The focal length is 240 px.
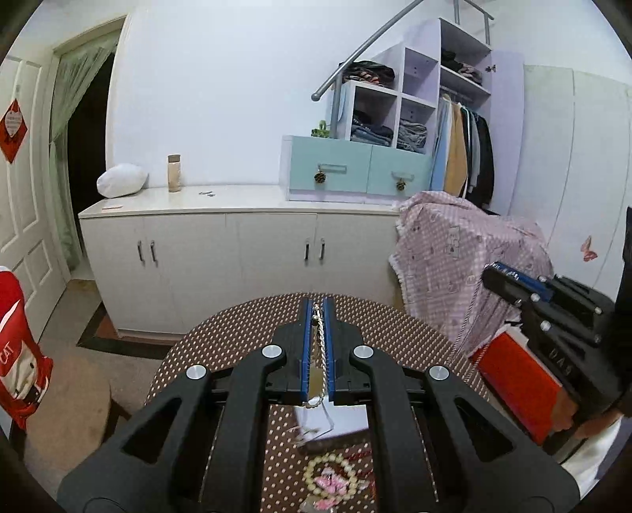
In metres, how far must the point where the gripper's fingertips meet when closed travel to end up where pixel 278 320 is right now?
0.359

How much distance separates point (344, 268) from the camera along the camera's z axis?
114.3cm

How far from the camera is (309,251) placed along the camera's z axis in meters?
1.061

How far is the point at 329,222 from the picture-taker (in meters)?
1.032

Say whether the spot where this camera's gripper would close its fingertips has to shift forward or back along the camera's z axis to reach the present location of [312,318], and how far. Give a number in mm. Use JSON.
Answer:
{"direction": "back", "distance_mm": 25}

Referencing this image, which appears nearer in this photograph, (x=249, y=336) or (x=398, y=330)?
(x=249, y=336)

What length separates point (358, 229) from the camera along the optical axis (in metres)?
1.077

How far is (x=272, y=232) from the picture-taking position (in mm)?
988

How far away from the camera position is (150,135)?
3.453 feet

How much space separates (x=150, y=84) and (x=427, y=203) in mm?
1653

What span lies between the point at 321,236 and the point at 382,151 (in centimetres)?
49.2

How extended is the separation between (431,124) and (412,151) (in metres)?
0.195

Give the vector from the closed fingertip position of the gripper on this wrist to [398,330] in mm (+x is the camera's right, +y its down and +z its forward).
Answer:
(167, 143, 328)

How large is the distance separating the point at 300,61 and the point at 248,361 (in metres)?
1.470

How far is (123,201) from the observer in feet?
2.975

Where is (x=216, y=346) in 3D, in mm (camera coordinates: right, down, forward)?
(-176, 178, 373)

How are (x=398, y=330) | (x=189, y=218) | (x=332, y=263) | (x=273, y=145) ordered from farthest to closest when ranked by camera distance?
(x=273, y=145) > (x=332, y=263) > (x=189, y=218) > (x=398, y=330)

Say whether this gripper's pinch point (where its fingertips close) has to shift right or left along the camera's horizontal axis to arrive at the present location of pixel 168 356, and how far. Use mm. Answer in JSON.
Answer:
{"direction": "left", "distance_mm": 253}

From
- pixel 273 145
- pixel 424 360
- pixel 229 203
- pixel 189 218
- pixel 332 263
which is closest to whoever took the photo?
pixel 424 360

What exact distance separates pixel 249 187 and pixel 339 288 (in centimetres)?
71.8

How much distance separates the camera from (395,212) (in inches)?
42.83

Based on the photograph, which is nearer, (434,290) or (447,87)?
(434,290)

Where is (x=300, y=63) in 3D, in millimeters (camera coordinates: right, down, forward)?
(-98, -1012, 1089)

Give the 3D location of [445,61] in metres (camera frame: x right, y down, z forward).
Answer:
(0.741, -1.061, 0.967)

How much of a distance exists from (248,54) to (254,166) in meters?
0.677

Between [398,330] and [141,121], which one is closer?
[398,330]

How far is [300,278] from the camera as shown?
3.631ft
